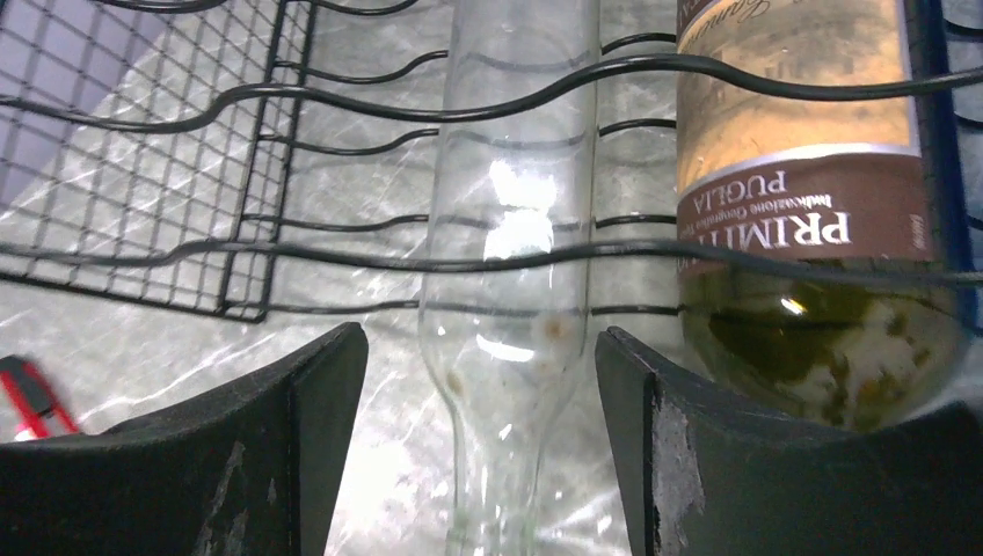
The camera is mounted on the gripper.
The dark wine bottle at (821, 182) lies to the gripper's right.
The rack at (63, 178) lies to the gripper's left.
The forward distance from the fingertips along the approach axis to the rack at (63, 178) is 6 inches.
